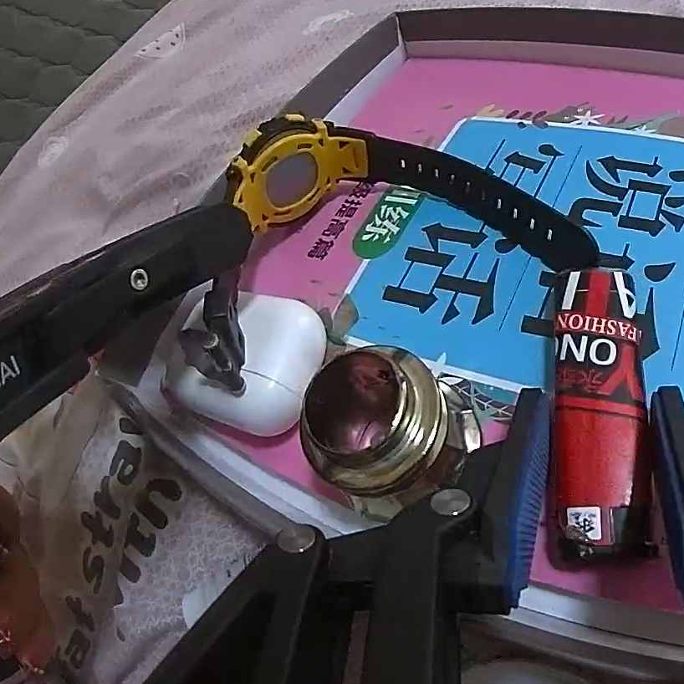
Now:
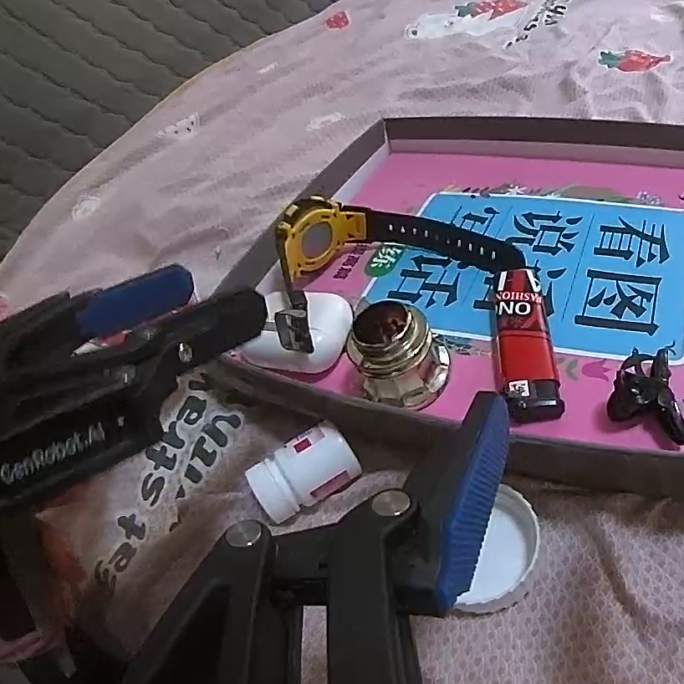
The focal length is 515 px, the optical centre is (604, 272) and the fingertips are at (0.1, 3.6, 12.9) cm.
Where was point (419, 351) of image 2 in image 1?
[422, 440]
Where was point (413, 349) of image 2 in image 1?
[411, 441]
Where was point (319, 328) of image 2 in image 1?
[265, 373]
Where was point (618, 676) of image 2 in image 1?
out of view
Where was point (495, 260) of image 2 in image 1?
[554, 245]
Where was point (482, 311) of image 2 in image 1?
[534, 338]
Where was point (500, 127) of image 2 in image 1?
[561, 25]
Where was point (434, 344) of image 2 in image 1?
[452, 412]
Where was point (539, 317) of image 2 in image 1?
[630, 371]
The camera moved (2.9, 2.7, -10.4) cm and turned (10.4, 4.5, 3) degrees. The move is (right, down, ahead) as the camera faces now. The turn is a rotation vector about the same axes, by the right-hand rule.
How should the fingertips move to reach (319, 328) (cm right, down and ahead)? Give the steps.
Match in image 1: (265, 373)
Lens distortion: large, but it mostly cancels out here
Corrected for the turn = (265, 373) rotated by (-10.4, -4.5, -3) degrees = (190, 506)
Shift in y = 506 - 328 = 178 px
Pixels from centre = 506 - 272 = 234 px
Depth = (focal length · move down - pixels from centre · move ahead) / shift = (515 · 2.7 - 234 · (-10.4)) / 178 = (1390.5 - (-2433.6)) / 178 = 3824.1 / 178 = 21.5 cm
Right of the camera ≈ -13.5 cm
Down from the camera ≈ 2.6 cm
From the fingertips = (right, down, depth) - fingertips = (-13.5, 2.6, 21.5) - (0.1, 3.6, 12.9) = (-13.6, -1.0, 8.6) cm
If I closed now, would that point be between the fingertips? no
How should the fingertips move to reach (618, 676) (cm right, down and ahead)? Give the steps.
Match in image 1: out of view, so can't triangulate
Estimated depth ≈ 13.0 cm
Right of the camera ≈ 0.4 cm
Down from the camera ≈ 13.2 cm
From the fingertips = (right, down, depth) - fingertips = (0.4, 13.2, 13.0) - (0.1, 3.6, 12.9) = (0.3, 9.6, 0.1) cm
If I closed now, would that point be between the fingertips? no
